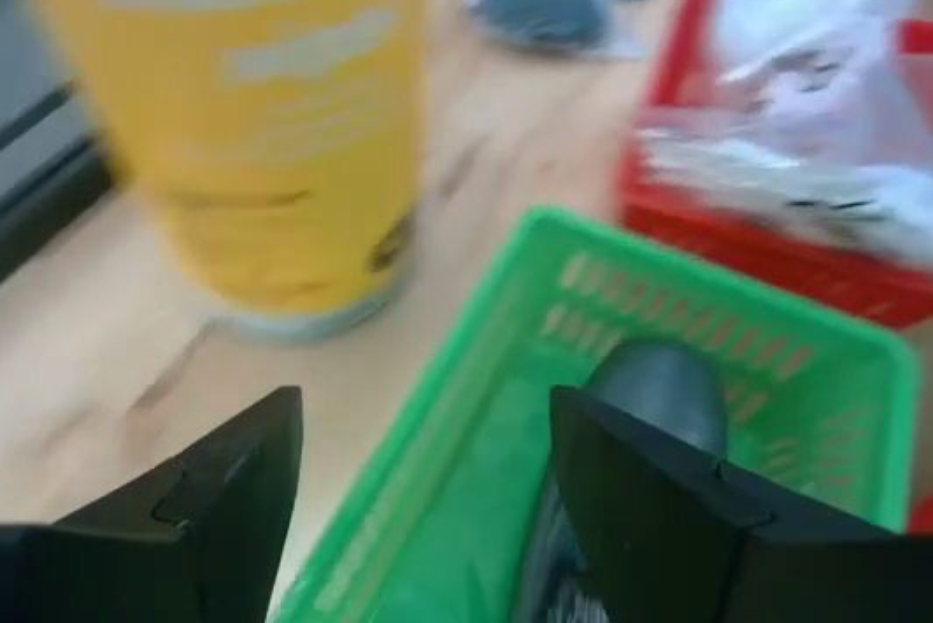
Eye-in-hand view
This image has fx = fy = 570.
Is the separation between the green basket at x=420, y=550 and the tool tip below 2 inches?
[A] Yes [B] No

[B] No

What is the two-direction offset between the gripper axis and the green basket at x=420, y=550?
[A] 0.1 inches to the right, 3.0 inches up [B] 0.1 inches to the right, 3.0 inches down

[B] 0.1 inches to the right, 3.0 inches down

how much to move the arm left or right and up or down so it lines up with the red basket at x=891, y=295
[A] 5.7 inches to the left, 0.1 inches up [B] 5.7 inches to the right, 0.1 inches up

[B] 5.7 inches to the right, 0.1 inches up

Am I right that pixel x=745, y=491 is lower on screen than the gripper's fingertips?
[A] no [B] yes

[B] yes

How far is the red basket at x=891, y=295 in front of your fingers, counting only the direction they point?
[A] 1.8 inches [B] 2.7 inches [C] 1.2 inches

[B] 2.7 inches

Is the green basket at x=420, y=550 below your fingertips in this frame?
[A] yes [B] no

[A] yes

